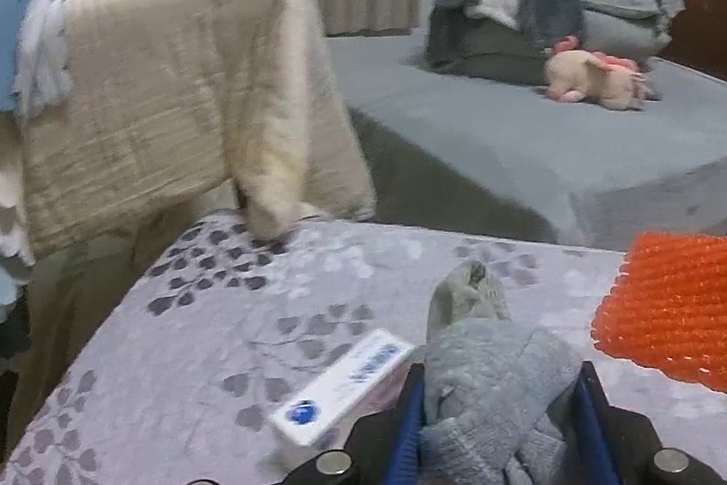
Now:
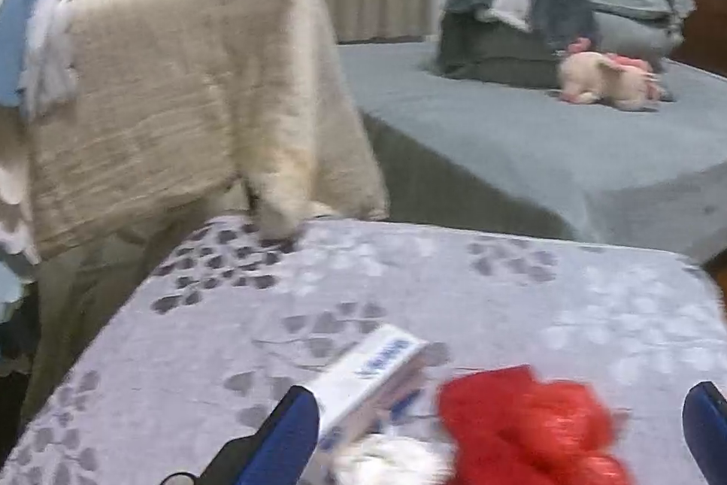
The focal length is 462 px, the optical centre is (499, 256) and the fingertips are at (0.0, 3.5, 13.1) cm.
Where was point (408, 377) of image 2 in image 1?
[397, 380]
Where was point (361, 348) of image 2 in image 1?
[353, 352]
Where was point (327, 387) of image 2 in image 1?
[323, 390]
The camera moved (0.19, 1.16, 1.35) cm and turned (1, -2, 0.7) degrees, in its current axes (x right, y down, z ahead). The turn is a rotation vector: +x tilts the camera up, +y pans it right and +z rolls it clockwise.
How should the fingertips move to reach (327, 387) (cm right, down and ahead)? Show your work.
Same point in image 1: (323, 390)
Lens distortion: too large to triangulate
Depth by eye ≈ 23.9 cm
Right of the camera ≈ -9.7 cm
Down from the camera ≈ 7.4 cm
From the fingertips = (right, down, depth) - fingertips = (-9.7, 7.4, 23.9) - (0.0, 3.5, 13.1) = (-9.7, 3.9, 10.8) cm
Would closing now pinch that exact spot? no
